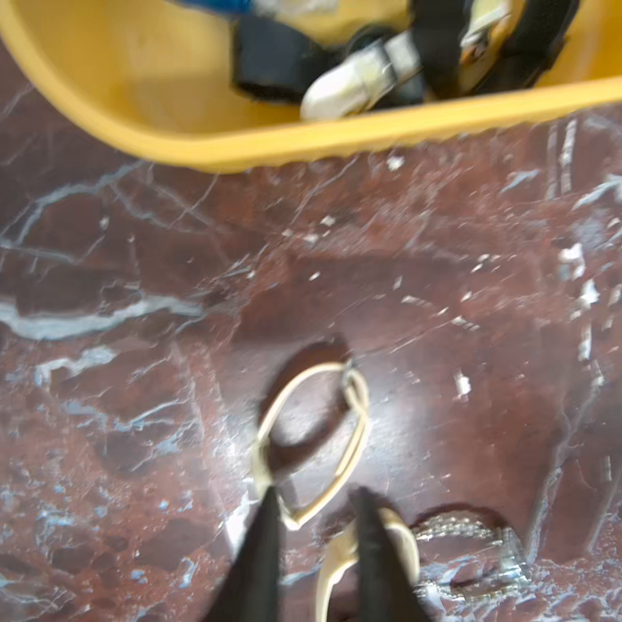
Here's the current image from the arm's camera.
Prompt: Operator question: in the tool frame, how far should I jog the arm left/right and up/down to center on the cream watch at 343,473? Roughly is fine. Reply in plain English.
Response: The alignment correction needed for the cream watch at 343,473 in the end effector's frame is 1 cm to the right and 7 cm down.

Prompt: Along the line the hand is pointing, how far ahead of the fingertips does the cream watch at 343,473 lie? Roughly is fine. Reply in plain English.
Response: 6 cm from the fingertips.

